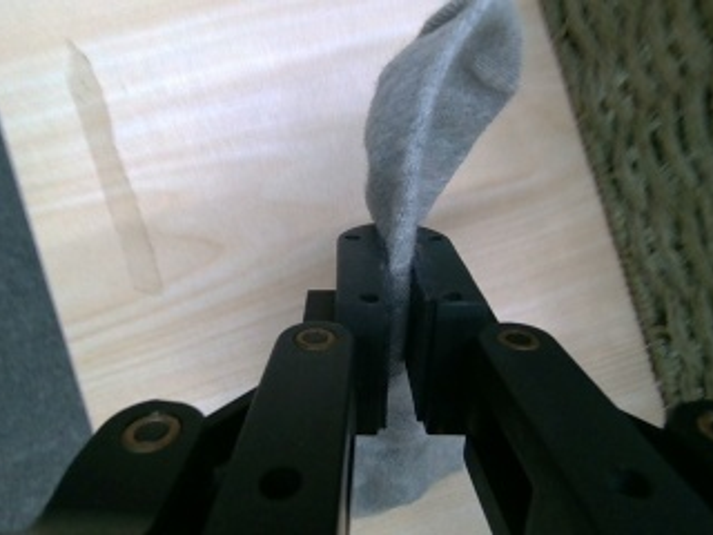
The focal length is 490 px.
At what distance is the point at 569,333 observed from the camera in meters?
0.175

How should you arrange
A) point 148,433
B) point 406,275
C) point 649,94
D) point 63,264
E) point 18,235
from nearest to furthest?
point 148,433 → point 406,275 → point 649,94 → point 63,264 → point 18,235

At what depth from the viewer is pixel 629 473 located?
0.052m

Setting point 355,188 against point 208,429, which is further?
point 355,188

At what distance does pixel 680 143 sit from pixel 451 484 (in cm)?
13.1

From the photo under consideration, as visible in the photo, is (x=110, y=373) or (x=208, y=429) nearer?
(x=208, y=429)

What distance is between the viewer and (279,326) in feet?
0.554

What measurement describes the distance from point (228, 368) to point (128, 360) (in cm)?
3.4

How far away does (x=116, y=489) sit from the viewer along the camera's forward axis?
0.169ft

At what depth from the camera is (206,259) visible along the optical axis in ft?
0.549

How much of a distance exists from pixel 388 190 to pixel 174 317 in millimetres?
100

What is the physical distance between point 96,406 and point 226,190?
0.283 ft

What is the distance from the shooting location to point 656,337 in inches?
6.70

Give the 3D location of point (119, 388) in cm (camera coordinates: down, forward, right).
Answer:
(4.2, 16.5, -8.1)

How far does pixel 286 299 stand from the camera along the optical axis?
0.554 ft

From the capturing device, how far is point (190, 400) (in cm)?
16.6

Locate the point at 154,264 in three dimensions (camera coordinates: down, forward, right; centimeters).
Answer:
(-0.1, 16.6, -6.9)
